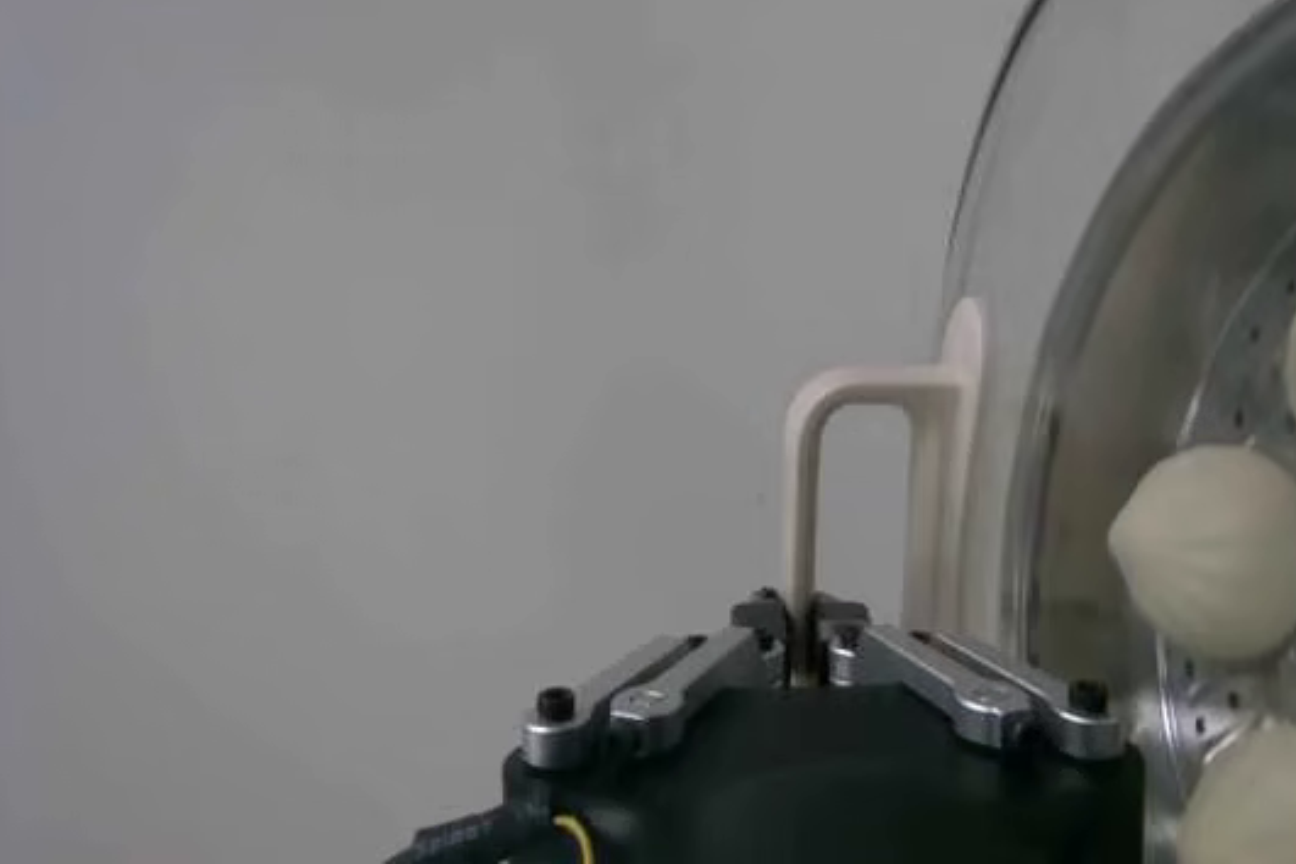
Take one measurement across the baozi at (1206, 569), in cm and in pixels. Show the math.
Real size ~ 7.1 cm
Edges: (1162, 634), (1277, 467)
Size in the image = sqrt((1277 - 1162)**2 + (634 - 467)**2) = 203 px
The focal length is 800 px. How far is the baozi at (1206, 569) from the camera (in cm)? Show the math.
Distance = focal length * real size / size in the image = 800 * 7.1 / 203 = 28.0 cm
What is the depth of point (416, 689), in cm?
57.6
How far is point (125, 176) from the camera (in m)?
0.51
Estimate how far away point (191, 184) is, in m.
0.52
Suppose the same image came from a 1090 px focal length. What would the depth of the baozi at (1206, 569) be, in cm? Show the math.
Distance = focal length * real size / size in the image = 1090 * 7.1 / 203 = 38.1 cm
